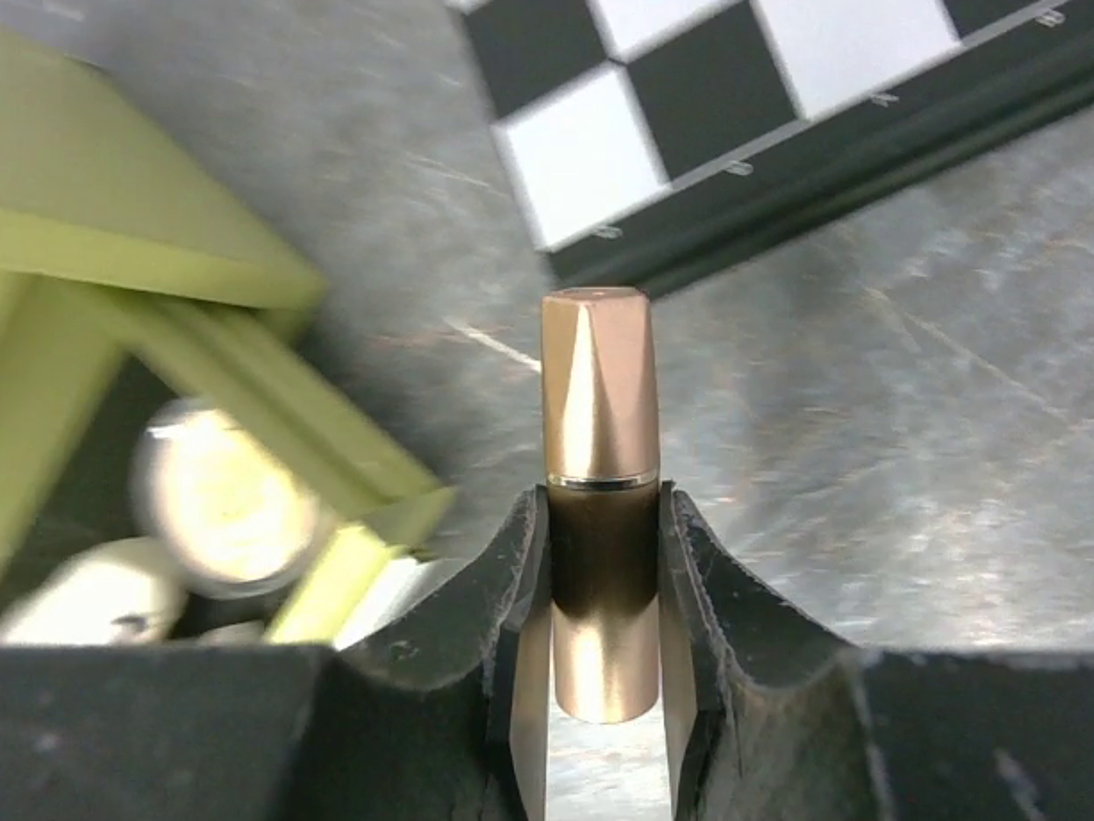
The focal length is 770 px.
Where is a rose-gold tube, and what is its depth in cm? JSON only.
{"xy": [596, 320], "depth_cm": 12.2}
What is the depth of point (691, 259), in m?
0.216
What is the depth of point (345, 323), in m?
0.263
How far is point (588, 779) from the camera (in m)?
0.235
